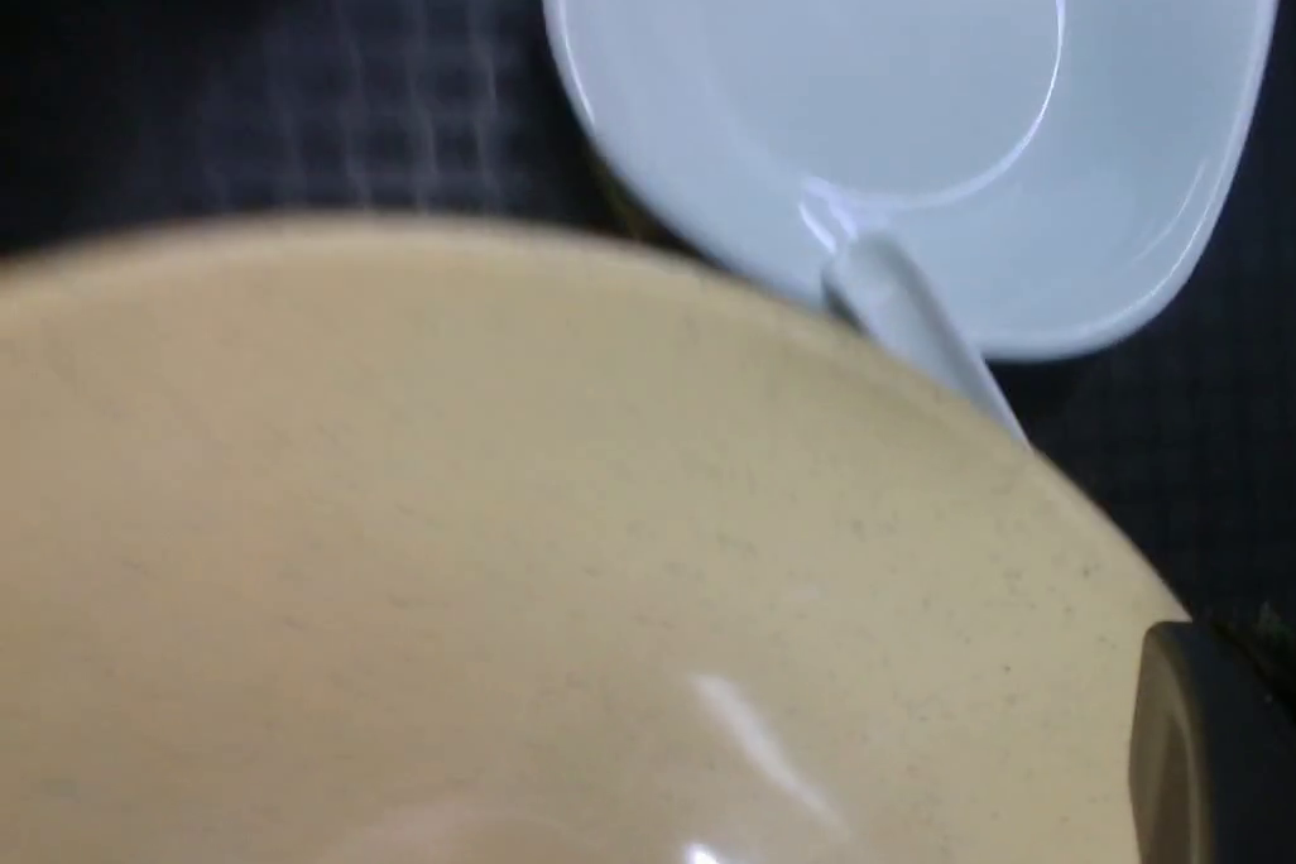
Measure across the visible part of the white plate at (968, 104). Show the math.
Real size ≈ 11.7 cm
Edge pixels: (604, 156), (1237, 156)
Apparent size = 1237 - 604 = 633 px
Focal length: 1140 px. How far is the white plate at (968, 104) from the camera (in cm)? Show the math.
Distance = focal length · real size / apparent size = 1140 · 11.7 / 633 = 21.1 cm
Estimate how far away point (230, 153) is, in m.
0.197
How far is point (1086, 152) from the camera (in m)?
0.226
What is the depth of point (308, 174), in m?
0.201
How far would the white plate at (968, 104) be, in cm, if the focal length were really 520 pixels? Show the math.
Distance = focal length · real size / apparent size = 520 · 11.7 / 633 = 9.6 cm
